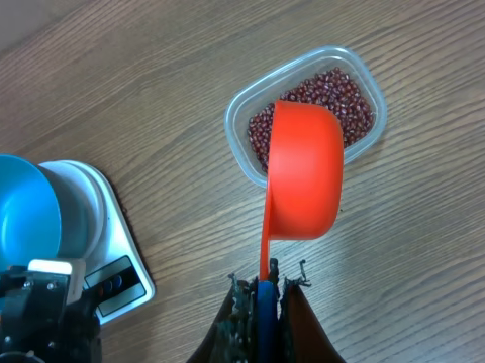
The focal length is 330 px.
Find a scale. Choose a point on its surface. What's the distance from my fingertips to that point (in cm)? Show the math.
Where the fingertips would meet: at (276, 300), depth ≈ 9.5 cm
Scale: at (116, 270), depth ≈ 40.5 cm
Forward = object depth - fingertip depth = 40.5 - 9.5 = 31.0 cm
Right of the fingertips ≈ -19.9 cm
Down from the fingertips ≈ 7.8 cm
Total distance = √(forward² + right² + down²) = √(31.0² + (-19.9)² + 7.8²) = 37.7 cm
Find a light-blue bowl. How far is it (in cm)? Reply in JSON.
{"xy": [22, 223], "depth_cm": 41.3}
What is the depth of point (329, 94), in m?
0.36
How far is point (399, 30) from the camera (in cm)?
40.0
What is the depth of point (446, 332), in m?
0.35
